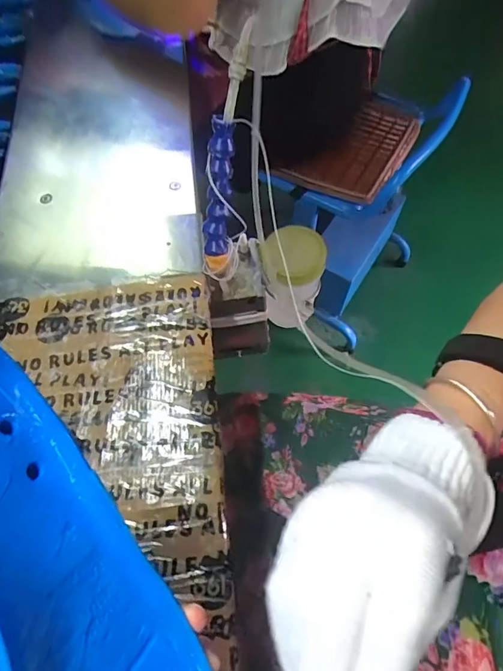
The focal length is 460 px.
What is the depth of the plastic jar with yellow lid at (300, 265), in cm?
55.6
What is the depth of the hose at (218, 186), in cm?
44.5
